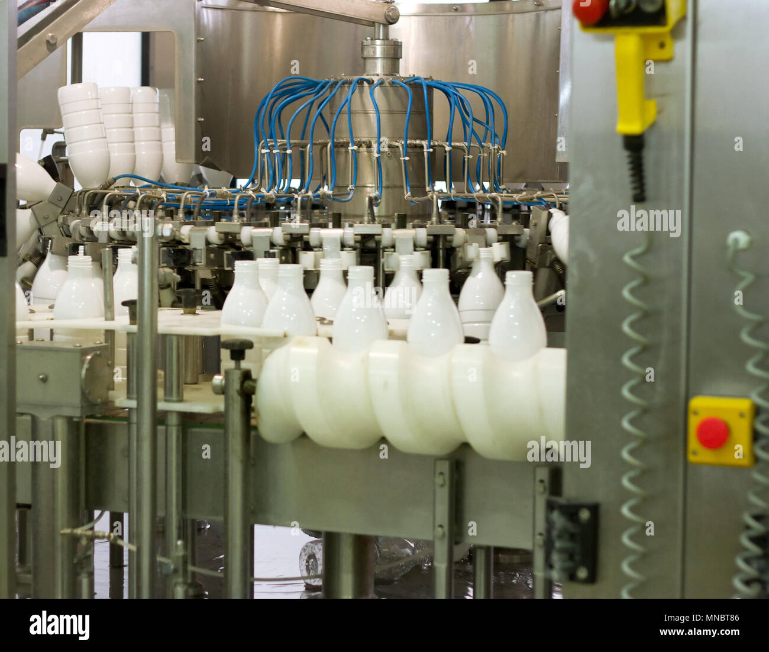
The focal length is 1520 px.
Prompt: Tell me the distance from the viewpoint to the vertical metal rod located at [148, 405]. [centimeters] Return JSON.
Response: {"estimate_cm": 190.1}

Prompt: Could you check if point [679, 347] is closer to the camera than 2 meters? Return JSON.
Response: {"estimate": true}

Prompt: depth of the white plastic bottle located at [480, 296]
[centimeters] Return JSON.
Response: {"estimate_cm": 218.4}

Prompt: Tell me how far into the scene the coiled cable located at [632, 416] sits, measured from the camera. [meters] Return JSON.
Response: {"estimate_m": 1.621}

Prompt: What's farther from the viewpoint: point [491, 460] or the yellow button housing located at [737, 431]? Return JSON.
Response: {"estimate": "point [491, 460]"}

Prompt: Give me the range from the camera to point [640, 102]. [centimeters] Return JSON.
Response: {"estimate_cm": 157.8}

